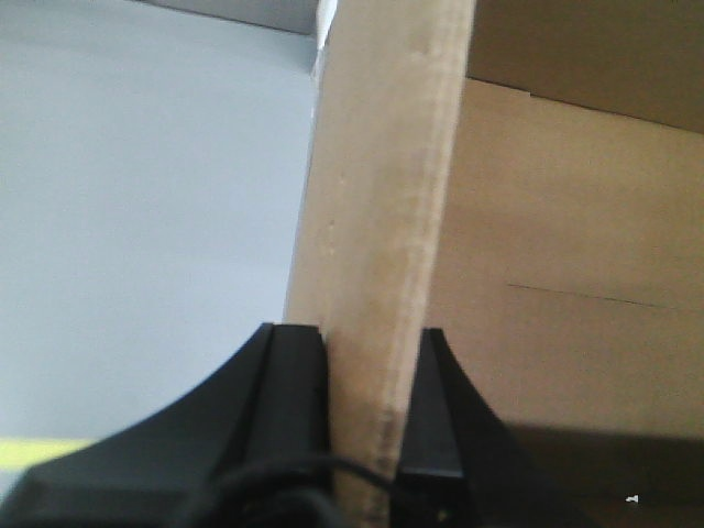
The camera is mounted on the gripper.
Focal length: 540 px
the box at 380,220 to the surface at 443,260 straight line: 10.7 in
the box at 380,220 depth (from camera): 3.4 in
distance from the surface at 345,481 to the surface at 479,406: 1.0 in
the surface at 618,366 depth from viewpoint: 14.4 in
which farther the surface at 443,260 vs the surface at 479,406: the surface at 443,260
